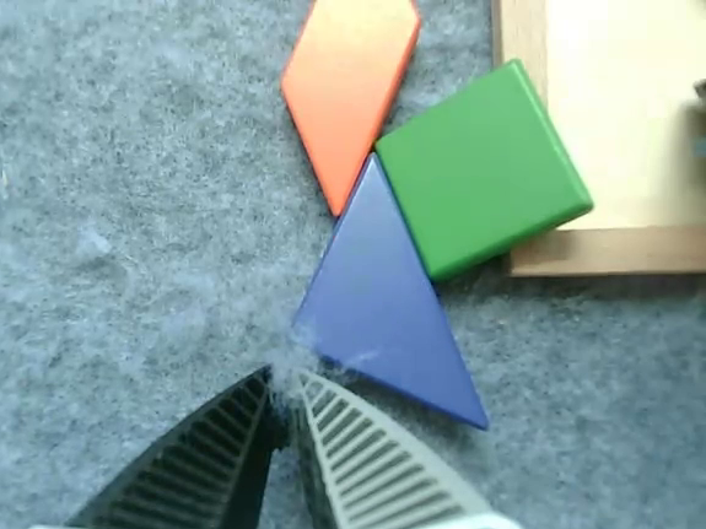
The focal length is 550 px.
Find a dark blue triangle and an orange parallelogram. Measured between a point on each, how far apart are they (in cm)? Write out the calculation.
Dark blue triangle: at (393, 307), depth ≈ 12.0 cm
Orange parallelogram: at (350, 86), depth ≈ 12.6 cm
Gap across the image ≈ 5.1 cm
Depth gap = 12.6 - 12.0 = 0.6 cm
Distance = √(gap across the image² + depth gap²) = √(5.1² + 0.6²) = 5.1 cm
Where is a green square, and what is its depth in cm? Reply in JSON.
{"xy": [483, 166], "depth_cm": 11.6}
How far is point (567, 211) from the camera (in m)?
0.108
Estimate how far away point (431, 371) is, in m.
0.119
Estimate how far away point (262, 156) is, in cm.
13.6
